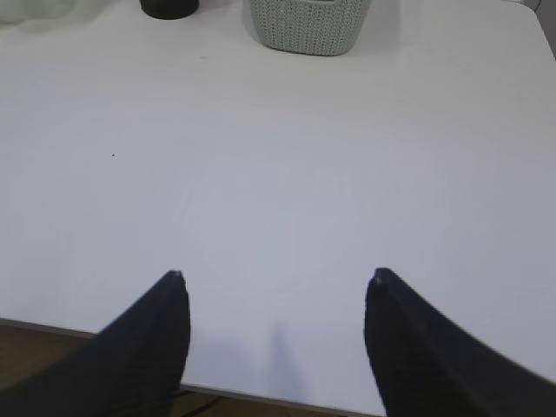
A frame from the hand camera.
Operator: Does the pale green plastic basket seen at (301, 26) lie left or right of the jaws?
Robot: Right.
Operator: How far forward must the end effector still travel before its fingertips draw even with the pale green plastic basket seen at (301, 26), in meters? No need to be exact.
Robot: 0.43 m along the approach axis.
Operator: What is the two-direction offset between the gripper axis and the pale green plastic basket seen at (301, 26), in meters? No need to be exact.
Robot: Shift 0.04 m right and 0.04 m up.
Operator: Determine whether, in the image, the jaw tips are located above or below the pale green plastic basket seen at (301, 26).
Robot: The jaw tips appear below the pale green plastic basket seen at (301, 26) in the image.
